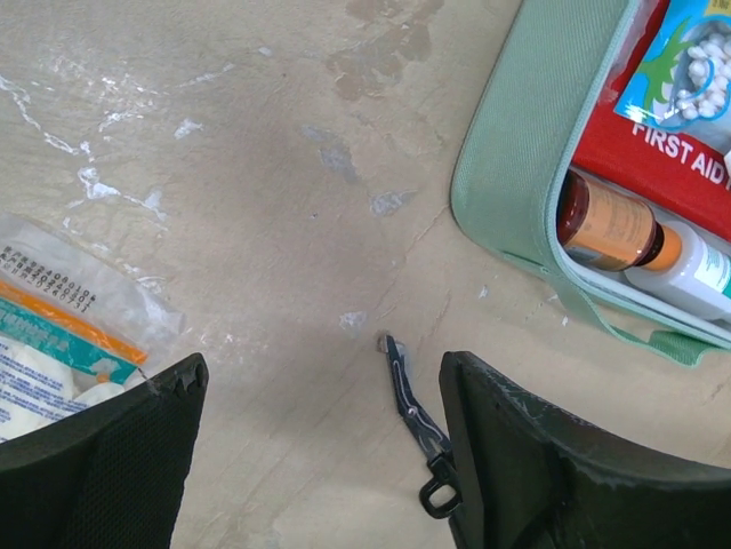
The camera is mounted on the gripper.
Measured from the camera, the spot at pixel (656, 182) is 0.30 metres away.
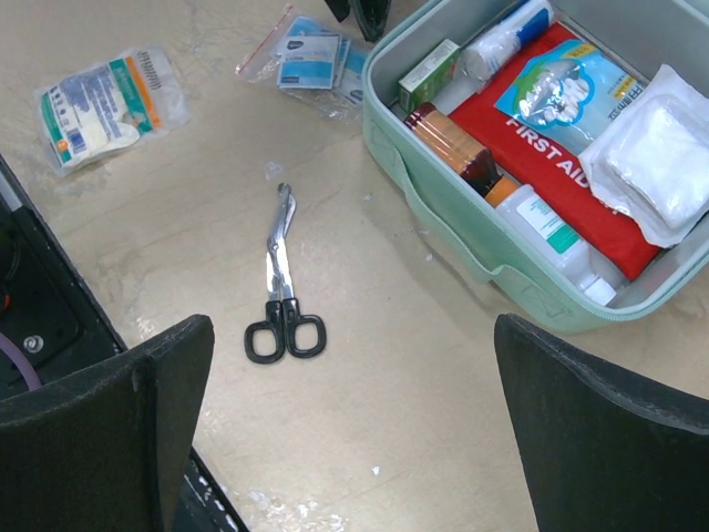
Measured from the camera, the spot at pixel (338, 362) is 0.37 metres away.
